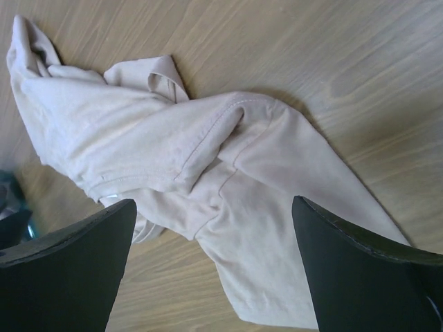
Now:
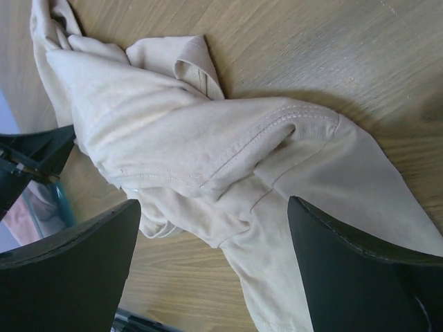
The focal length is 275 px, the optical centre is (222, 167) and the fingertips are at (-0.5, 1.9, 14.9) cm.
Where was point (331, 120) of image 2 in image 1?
[269, 102]
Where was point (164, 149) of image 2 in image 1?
[141, 151]
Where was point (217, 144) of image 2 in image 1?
[185, 137]
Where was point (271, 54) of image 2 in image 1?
[224, 64]
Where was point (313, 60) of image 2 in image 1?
[254, 64]
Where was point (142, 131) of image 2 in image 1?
[121, 138]
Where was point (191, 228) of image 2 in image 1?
[168, 224]
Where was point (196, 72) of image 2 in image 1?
[166, 84]
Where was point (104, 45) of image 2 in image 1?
[83, 71]
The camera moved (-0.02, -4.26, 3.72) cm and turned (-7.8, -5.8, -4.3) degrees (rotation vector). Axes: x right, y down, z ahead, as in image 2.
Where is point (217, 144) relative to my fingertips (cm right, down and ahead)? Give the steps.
In image 1: (185, 137)
Lens distortion: small
Corrected for the turn = (185, 137) rotated by (7.8, 5.8, 4.3) degrees = (216, 97)
Shift in y = 97 − 144 = -47 px
Pixels from centre = 97 − 167 = -70 px
Depth = (focal length × move down − pixels from centre × move ahead) / shift = (275 × (-4.26) − (-70) × 3.72) / (-47) = (-1171.5 − (-260.4)) / (-47) = -911.1 / (-47) = 19.4 cm
Right of the camera = (x − centre x) × depth / focal length = (217 − 222) × 19.4 / 275 = -0.4 cm
Down from the camera = (y − centre y) × depth / focal length = (144 − 167) × 19.4 / 275 = -1.6 cm
From the fingertips = (right, down, depth) − fingertips = (-0.4, -1.6, 19.4) − (-0.5, 1.9, 14.9) = (0.1, -3.5, 4.5) cm
Between the fingers? no
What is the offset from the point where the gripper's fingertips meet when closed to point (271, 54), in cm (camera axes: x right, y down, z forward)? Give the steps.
In image 1: (224, 64)
Lens distortion: small
Corrected for the turn = (224, 64) rotated by (7.8, 5.8, 4.3) degrees = (263, 19)
Shift in y = 19 − 54 = -35 px
Pixels from centre = 19 − 167 = -148 px
Depth = (focal length × move down − pixels from centre × move ahead) / shift = (275 × (-4.26) − (-148) × 3.72) / (-35) = (-1171.5 − (-550.56)) / (-35) = -620.94 / (-35) = 17.7 cm
Right of the camera = (x − centre x) × depth / focal length = (271 − 222) × 17.7 / 275 = 3.2 cm
Down from the camera = (y − centre y) × depth / focal length = (54 − 167) × 17.7 / 275 = -7.3 cm
From the fingertips = (right, down, depth) − fingertips = (3.2, -7.3, 17.7) − (-0.5, 1.9, 14.9) = (3.7, -9.2, 2.8) cm
Between the fingers? no
